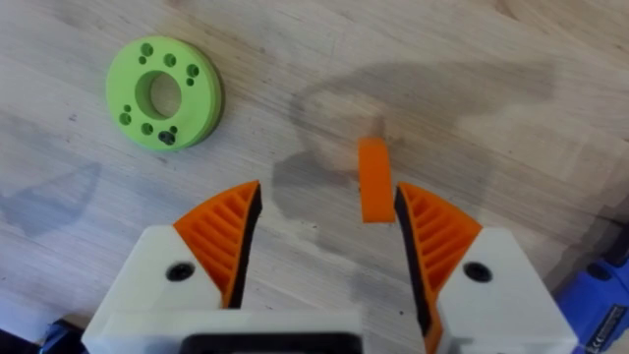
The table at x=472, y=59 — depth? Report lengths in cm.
27.5 centimeters
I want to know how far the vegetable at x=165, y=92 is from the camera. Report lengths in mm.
298 millimeters
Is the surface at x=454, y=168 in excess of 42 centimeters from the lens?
no
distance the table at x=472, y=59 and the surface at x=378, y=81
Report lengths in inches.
2.8 inches
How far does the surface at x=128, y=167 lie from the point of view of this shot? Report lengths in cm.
31.8 centimeters
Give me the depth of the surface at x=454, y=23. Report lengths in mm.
270 millimeters
